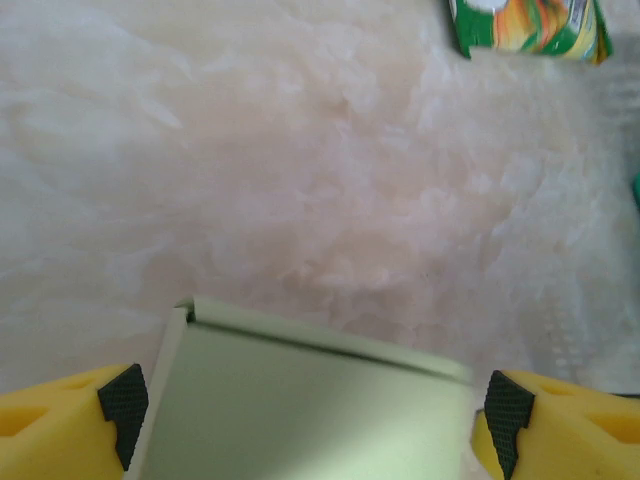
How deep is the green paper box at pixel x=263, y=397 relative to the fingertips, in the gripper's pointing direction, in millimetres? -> I'd say 35 millimetres.
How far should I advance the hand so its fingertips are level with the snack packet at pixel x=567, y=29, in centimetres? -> That'd be 23.5 centimetres.
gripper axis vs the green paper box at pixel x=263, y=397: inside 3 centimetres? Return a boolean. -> False
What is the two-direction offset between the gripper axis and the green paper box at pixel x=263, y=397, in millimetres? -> Go 19 millimetres left and 42 millimetres down.
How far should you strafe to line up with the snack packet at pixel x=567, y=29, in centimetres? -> 17.1 centimetres right or so.
